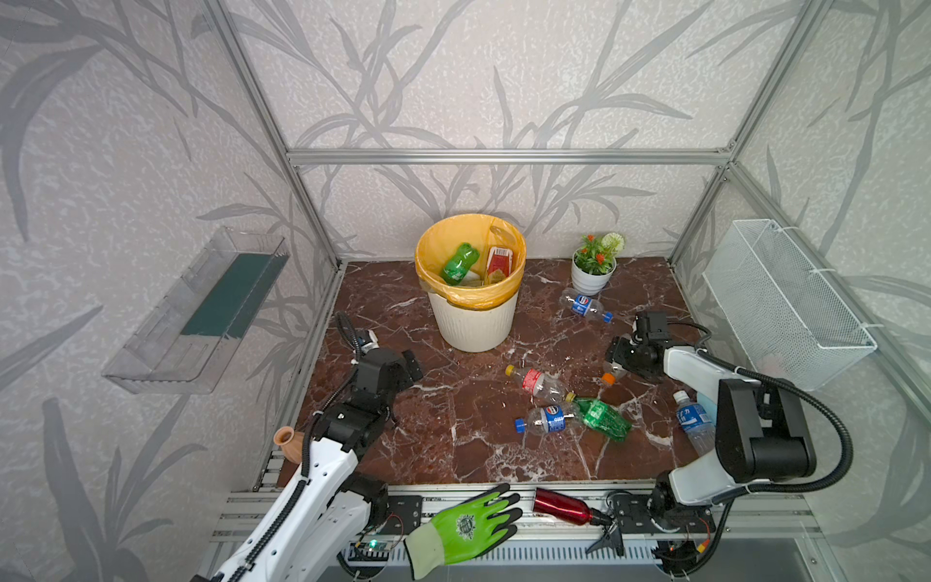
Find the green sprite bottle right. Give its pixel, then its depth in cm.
(602, 416), 85.9 cm
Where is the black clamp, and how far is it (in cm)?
(612, 537), 71.0 cm
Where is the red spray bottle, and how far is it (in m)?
(549, 503), 0.730 m
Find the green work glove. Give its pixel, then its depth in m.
(481, 520), 0.731 m
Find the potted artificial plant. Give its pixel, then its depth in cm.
(594, 263), 103.6 cm
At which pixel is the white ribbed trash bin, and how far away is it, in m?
(464, 329), 0.904 m
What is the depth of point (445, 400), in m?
0.915
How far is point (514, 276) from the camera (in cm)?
79.6
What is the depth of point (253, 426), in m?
0.862
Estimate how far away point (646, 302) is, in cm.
111.9
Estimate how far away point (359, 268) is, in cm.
121.3
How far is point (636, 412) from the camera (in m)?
0.898
